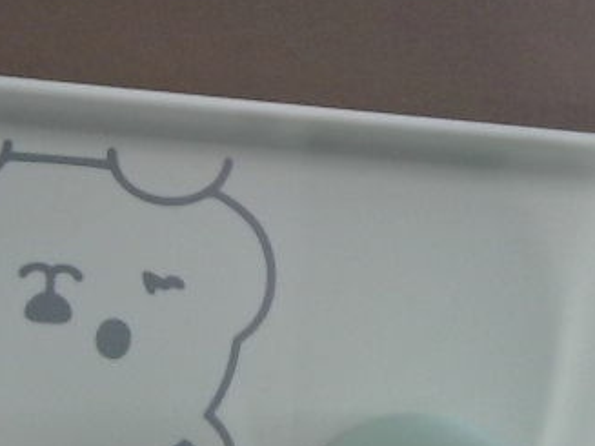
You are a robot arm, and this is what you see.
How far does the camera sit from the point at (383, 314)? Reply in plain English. It's 20.4cm away.
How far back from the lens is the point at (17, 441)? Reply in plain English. About 19.5cm from the camera.
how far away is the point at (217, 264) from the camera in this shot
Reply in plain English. The camera is 19.6cm from the point at (217, 264).
